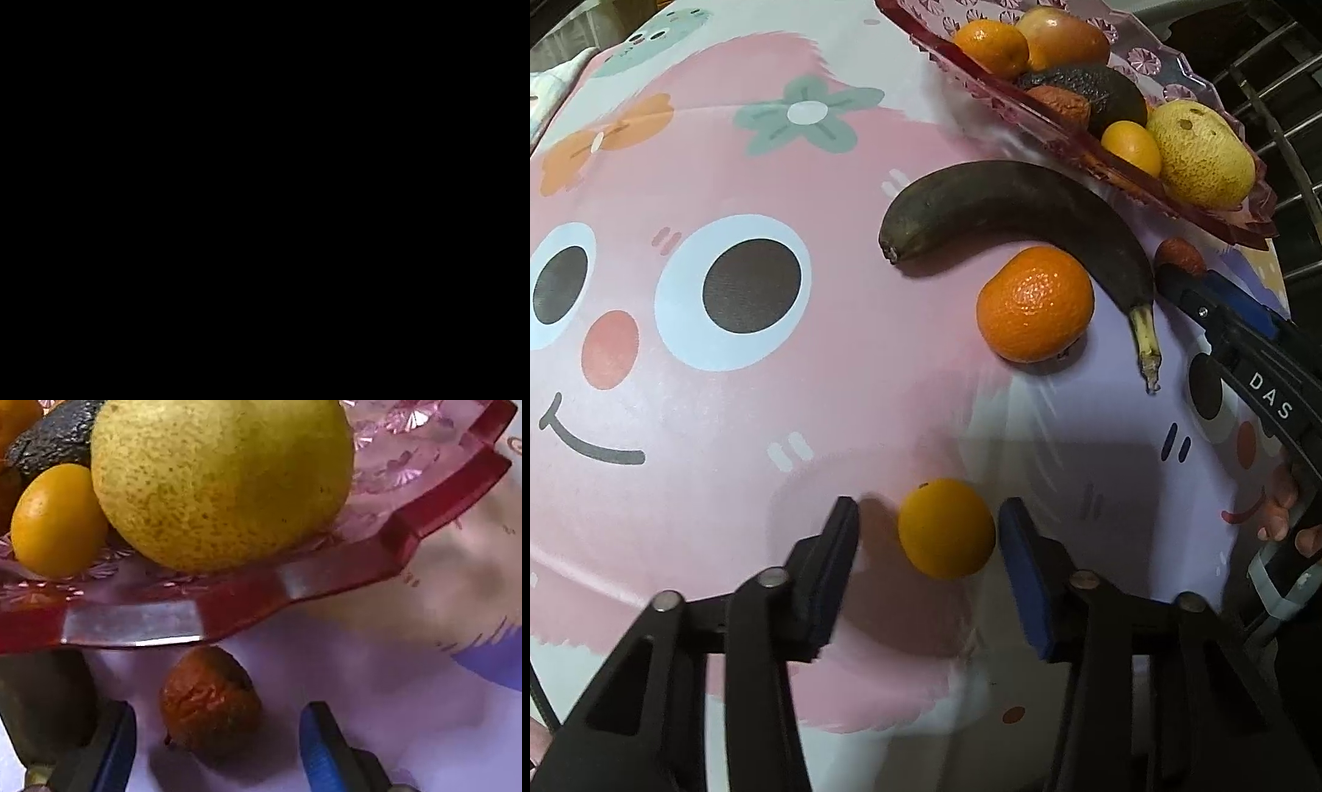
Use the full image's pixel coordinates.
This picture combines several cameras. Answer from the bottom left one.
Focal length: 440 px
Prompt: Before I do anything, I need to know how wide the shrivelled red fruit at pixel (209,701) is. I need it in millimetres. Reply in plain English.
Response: It's about 29 millimetres across.

